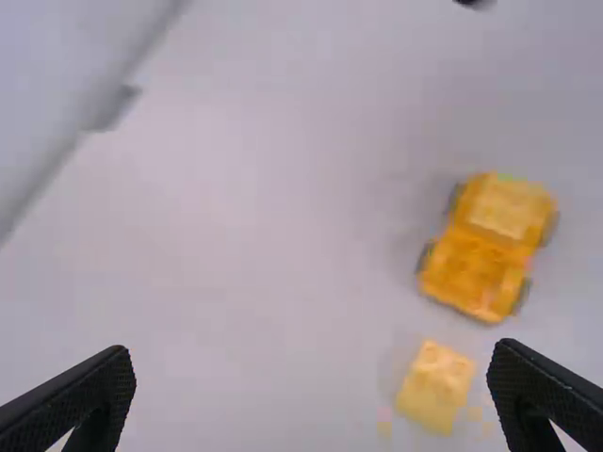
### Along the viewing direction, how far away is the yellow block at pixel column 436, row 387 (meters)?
0.212 m.

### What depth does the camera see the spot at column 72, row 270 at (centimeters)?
34.4 cm.

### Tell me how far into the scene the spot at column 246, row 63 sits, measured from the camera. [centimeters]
39.6 cm.

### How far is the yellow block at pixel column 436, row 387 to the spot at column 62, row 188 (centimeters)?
40.9 cm.

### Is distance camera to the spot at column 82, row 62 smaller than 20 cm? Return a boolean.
False

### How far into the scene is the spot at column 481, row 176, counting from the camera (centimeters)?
24.6 cm.

